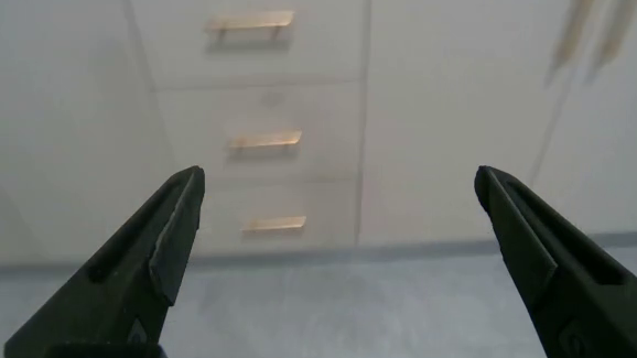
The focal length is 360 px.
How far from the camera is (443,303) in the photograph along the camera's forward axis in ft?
2.983

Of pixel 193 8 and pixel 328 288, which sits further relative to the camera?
pixel 328 288

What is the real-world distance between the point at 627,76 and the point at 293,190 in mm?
755

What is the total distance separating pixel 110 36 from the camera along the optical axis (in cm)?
63.4

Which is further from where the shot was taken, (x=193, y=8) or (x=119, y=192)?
(x=119, y=192)

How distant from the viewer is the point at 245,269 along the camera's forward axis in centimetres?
100.0

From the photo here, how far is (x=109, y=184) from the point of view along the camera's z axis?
2.698ft

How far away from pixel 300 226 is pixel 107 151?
473mm

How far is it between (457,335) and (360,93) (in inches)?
23.83

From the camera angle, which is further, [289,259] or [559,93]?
[289,259]

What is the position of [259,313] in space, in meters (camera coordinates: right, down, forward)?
(-0.149, 0.338, 0.895)

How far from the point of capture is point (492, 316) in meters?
0.877

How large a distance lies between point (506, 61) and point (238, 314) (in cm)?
83.2

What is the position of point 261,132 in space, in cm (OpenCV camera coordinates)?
(-12.1, -9.9, 76.0)

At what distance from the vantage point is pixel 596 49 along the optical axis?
712 mm

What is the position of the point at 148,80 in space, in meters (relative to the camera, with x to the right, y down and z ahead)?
(-0.327, -0.189, 0.684)

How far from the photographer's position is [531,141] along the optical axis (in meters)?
0.829

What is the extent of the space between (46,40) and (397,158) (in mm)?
720

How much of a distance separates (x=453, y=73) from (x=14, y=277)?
129.6cm

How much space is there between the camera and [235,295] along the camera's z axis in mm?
937

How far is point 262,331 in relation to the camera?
2.810 ft
